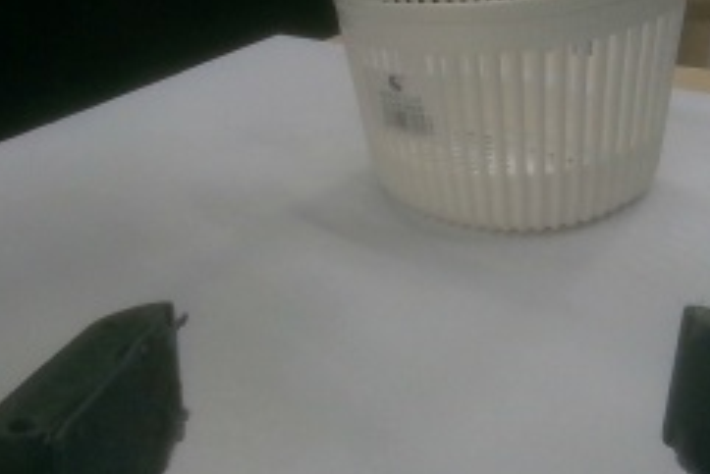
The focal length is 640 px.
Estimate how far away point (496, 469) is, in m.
0.192
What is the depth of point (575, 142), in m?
0.264
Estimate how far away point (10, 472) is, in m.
0.063
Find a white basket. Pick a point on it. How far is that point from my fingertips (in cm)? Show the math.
Where the fingertips would meet: at (414, 331), depth ≈ 11.2 cm
White basket: at (511, 39), depth ≈ 23.8 cm
Ahead = object depth - fingertip depth = 23.8 - 11.2 = 12.6 cm
Right of the fingertips ≈ 4.6 cm
Down from the fingertips ≈ -10.1 cm
Distance = sqrt(ahead^2 + right^2 + down^2) = sqrt(12.6^2 + 4.6^2 + (-10.1)^2) = 16.8 cm
